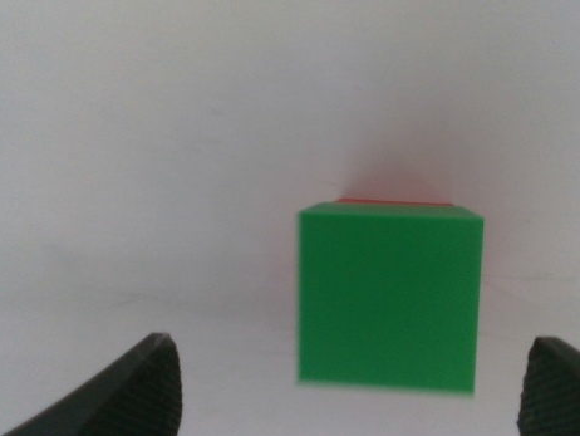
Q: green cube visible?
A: Yes.
